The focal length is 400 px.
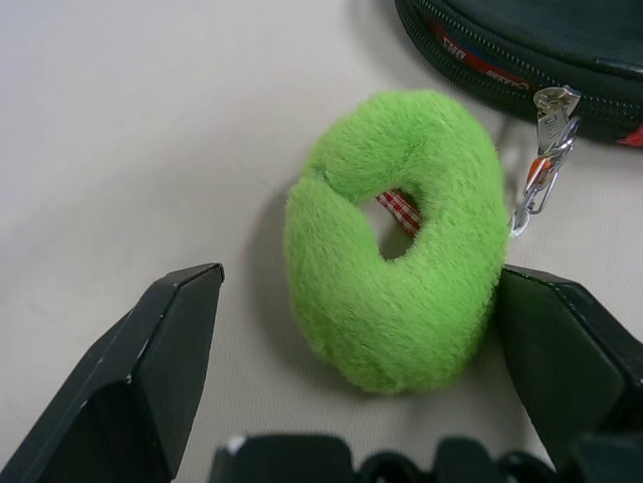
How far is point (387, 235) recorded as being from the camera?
11.5cm

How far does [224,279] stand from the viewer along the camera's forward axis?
0.377 ft

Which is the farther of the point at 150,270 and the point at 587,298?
the point at 150,270

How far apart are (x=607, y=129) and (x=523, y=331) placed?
0.224 ft

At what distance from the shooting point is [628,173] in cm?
11.6

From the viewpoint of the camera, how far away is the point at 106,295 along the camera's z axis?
0.118 m

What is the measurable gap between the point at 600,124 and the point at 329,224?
0.270 ft

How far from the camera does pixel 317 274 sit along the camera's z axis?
8.8 cm

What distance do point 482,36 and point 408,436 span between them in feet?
0.372

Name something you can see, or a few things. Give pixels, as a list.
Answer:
- fuzzy green ring tag [397,243]

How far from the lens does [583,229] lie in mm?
111

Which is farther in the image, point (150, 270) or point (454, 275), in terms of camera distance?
point (150, 270)

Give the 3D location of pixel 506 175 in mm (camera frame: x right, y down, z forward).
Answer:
(55, -20, 116)

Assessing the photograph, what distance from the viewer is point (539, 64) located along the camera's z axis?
0.110 m

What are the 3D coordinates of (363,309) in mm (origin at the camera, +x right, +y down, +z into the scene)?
(9, 14, 82)

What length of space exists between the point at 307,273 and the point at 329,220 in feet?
0.043

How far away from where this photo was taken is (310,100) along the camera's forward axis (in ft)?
0.475
